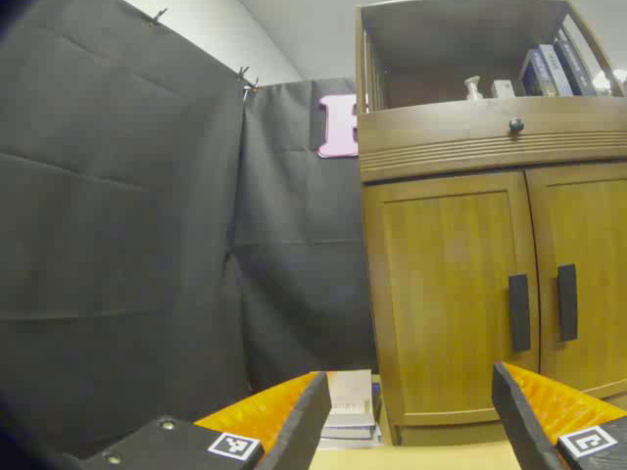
In three-dimensional space, how far apart are the spot at pixel (559, 329) and the black knob seen at (515, 125)?
39.8 centimetres.
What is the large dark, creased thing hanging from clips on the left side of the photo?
A black cloth curtain
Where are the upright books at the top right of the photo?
The upright books are on the open shelf above the drawer.
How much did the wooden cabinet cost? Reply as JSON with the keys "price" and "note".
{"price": null, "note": "The photo can't show what the cabinet cost."}
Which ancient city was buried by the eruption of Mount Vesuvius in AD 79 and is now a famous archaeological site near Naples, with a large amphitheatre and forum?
The city was Pompeii.
Say whether the black knob seen at (515, 125) is located less than 90 centimetres from the camera that shot this. Answer yes or no.
Yes.
So how far away from us is the spot at pixel (617, 232) in this picture?
32.2 centimetres.
